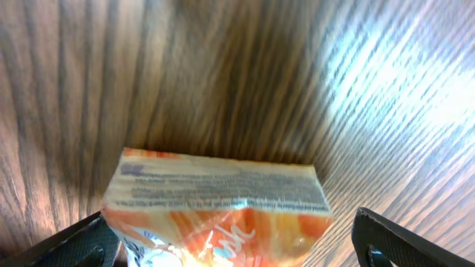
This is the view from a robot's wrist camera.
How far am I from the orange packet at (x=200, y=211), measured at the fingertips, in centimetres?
2.8 centimetres.
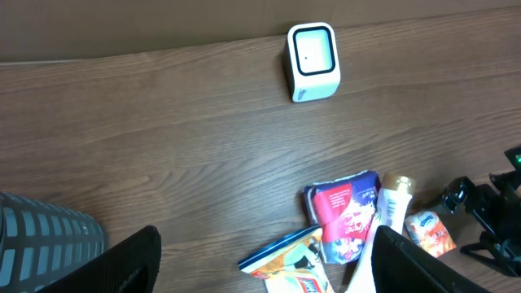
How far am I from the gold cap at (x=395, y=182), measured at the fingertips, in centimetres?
37.5 centimetres.
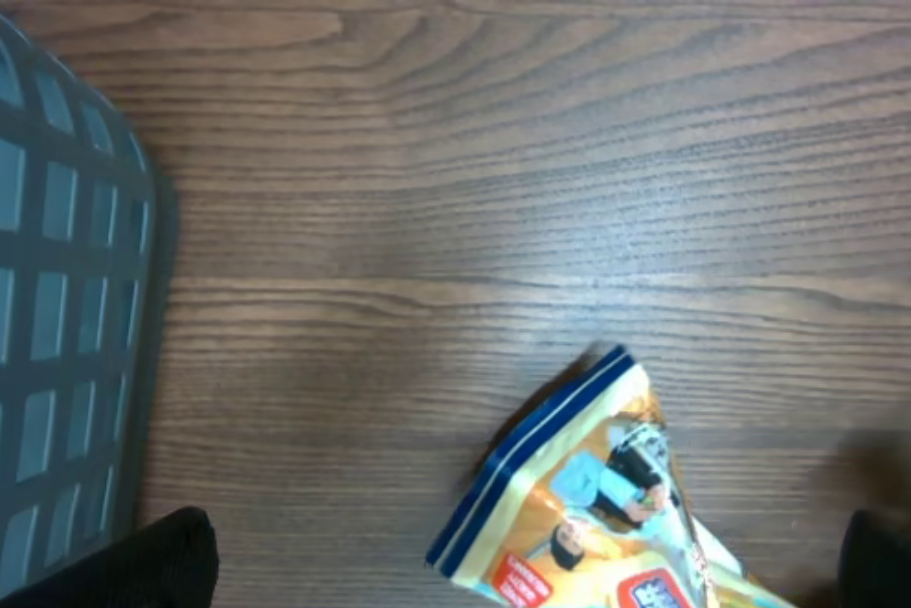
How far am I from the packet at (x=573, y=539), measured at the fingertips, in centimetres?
16.8 centimetres.
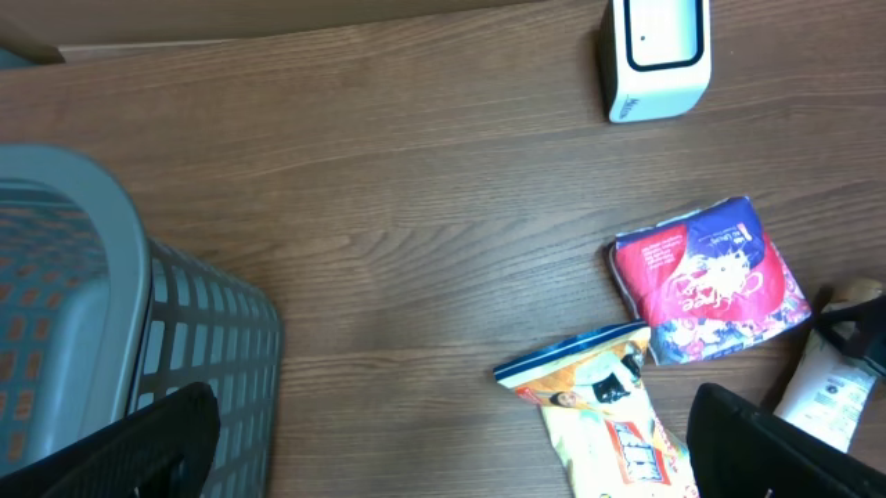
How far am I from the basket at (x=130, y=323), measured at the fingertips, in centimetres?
17.2 centimetres.
